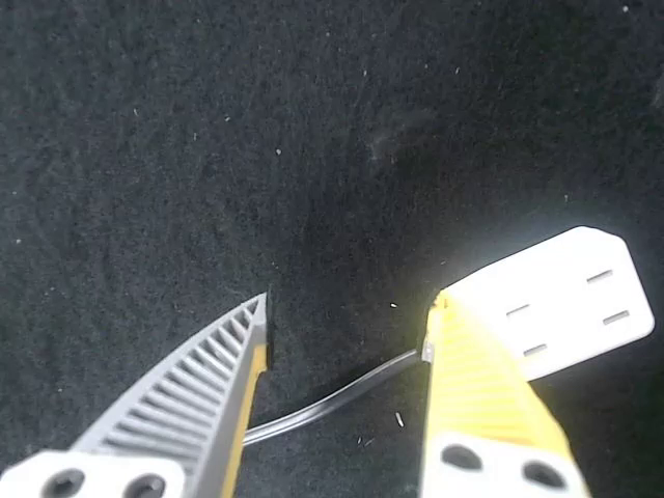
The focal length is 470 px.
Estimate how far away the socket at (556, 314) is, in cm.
12.1
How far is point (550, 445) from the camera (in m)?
0.08
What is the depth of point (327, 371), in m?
0.15
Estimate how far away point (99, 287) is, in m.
0.15
